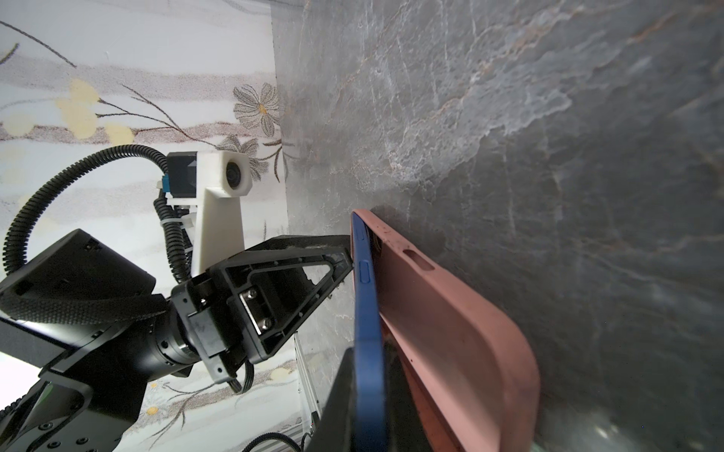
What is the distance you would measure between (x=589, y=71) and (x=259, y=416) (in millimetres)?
890

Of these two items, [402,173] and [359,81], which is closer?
[402,173]

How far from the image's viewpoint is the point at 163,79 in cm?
47.1

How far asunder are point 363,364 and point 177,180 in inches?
7.23

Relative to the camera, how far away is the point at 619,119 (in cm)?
6.1

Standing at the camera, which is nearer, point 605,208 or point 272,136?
point 605,208

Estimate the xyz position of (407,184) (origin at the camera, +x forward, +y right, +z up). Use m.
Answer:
(0.143, 0.020, 0.017)

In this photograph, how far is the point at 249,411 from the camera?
2.198ft

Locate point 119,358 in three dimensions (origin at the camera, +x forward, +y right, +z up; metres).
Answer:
(0.193, -0.191, -0.100)

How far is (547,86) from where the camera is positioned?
74mm

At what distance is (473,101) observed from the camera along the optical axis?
0.10 meters

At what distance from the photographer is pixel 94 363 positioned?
181mm

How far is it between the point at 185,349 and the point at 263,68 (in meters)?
0.53

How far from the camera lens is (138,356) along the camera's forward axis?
0.19 m

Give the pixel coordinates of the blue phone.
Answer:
(366, 305)

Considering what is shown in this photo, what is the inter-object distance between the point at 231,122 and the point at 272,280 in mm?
470

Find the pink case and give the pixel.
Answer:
[451,313]

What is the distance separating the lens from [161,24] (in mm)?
453

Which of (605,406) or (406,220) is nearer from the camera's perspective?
(605,406)
